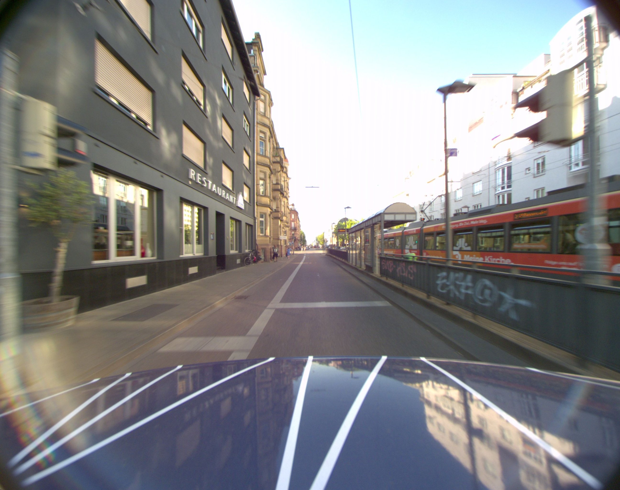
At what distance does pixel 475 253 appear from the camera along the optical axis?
10731 millimetres

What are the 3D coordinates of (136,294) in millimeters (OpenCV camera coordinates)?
(-4946, 1328, 6164)

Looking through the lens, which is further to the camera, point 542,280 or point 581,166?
point 581,166

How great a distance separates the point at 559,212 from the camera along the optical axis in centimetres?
707

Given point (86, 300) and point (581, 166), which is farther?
point (581, 166)

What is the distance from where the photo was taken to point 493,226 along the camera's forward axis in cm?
968

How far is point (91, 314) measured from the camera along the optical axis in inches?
192

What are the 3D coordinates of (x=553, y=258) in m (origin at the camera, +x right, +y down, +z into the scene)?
(8.02, 0.38, 7.20)

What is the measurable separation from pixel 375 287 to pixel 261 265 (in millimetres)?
11927

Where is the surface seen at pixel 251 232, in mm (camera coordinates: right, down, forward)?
(-5227, -1313, 19046)

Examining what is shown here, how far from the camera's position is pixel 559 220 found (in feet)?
23.1

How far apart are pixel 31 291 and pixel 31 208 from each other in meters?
1.51

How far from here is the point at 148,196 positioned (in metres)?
7.29

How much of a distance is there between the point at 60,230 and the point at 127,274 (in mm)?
1909

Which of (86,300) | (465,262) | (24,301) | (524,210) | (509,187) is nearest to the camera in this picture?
(24,301)

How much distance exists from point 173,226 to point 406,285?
7989 millimetres

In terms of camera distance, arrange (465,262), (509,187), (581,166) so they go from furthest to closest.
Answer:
(509,187), (581,166), (465,262)

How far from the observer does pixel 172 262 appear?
7.76m

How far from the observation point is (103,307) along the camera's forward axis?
517 cm

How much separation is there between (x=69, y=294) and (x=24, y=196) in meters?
1.95

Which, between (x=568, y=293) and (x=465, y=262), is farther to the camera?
(x=465, y=262)

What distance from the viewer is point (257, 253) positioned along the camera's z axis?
721 inches

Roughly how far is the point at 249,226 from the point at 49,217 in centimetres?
1511
